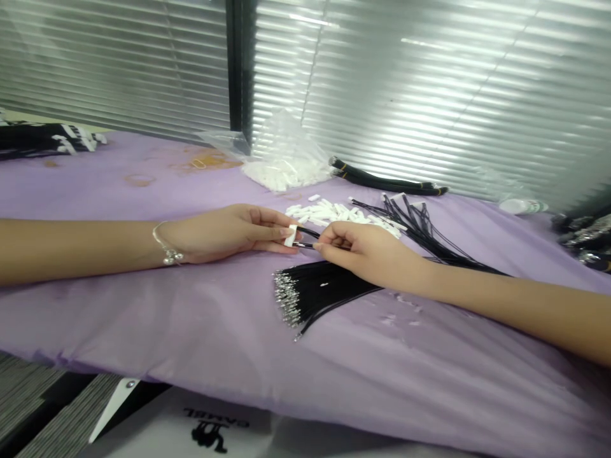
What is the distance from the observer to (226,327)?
149 millimetres

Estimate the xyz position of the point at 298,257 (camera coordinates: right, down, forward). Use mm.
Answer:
(-8, 43, 232)

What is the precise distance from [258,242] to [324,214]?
0.141 metres

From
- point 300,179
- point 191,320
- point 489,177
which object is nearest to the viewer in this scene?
point 191,320

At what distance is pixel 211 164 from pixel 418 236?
1.571 ft

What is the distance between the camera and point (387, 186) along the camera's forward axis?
52.9 centimetres

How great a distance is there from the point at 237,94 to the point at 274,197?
0.388 meters

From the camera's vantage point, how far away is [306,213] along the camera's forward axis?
0.324 metres

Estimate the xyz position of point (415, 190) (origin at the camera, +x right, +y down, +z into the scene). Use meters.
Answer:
(0.300, -0.140, 0.548)

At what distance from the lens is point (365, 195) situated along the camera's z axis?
456 mm

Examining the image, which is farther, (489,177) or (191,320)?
(489,177)

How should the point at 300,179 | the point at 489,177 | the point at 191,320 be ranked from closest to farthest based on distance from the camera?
the point at 191,320, the point at 300,179, the point at 489,177

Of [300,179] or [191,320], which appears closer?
[191,320]

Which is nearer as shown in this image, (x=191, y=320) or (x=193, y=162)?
(x=191, y=320)

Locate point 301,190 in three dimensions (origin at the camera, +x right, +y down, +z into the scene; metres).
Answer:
(-0.008, -0.104, 0.409)

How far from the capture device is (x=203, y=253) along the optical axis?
175 millimetres

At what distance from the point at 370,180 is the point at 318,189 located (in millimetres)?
168

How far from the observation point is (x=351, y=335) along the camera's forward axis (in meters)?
0.161

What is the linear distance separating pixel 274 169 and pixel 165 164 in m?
0.225

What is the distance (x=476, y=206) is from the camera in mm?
505

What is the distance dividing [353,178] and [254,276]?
0.433 metres

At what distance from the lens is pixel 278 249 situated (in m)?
0.228

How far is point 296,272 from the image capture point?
206 millimetres
